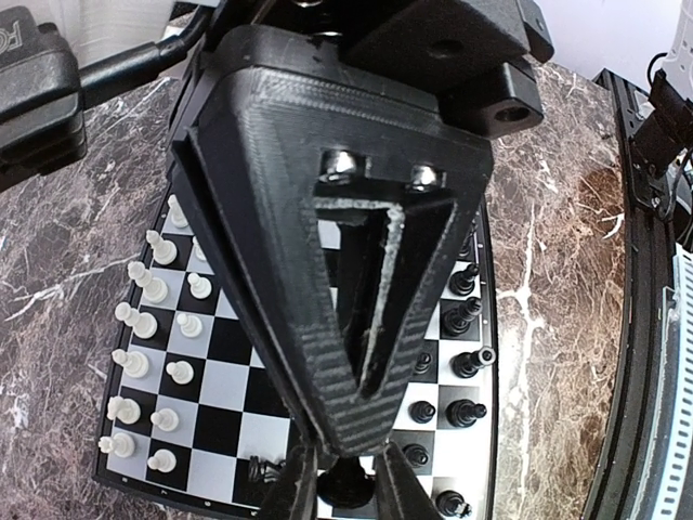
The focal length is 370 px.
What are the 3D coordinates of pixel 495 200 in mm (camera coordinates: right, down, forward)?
(149, -57, 325)

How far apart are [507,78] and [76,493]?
1.153 feet

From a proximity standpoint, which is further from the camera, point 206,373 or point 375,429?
point 206,373

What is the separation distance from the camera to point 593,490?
21.0cm

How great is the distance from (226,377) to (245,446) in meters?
0.049

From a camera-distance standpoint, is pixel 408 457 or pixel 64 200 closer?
pixel 408 457

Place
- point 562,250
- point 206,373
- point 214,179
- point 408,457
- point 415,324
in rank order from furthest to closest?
1. point 562,250
2. point 206,373
3. point 408,457
4. point 415,324
5. point 214,179

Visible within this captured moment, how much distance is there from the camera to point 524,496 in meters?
0.213

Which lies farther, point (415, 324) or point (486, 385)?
point (486, 385)

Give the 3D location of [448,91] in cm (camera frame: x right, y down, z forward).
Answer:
(2.4, -3.6, 7.1)

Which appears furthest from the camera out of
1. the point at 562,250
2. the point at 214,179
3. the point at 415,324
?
the point at 562,250

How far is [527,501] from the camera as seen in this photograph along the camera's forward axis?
0.212m

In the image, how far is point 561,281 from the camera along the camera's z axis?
0.953 feet

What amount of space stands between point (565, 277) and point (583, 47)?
465 mm

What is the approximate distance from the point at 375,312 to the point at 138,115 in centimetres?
41.6

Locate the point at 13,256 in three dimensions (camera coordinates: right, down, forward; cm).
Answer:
(-34.0, -0.6, 28.7)

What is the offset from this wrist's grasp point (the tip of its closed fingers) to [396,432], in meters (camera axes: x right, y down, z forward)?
(0.037, 0.057, 0.130)

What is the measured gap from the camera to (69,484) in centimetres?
20.4

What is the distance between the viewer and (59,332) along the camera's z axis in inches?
10.17

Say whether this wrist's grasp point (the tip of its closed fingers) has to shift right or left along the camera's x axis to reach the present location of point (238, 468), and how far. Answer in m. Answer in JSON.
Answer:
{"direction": "left", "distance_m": 0.066}

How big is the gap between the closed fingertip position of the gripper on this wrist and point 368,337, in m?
0.038

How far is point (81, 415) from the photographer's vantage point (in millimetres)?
230

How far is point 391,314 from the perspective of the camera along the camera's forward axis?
0.083 m

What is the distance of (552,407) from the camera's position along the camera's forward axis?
9.56 inches

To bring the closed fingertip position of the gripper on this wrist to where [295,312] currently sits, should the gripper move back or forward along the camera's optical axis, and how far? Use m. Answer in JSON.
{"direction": "back", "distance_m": 0.028}

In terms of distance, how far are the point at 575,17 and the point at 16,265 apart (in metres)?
0.833

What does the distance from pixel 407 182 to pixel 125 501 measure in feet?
0.953
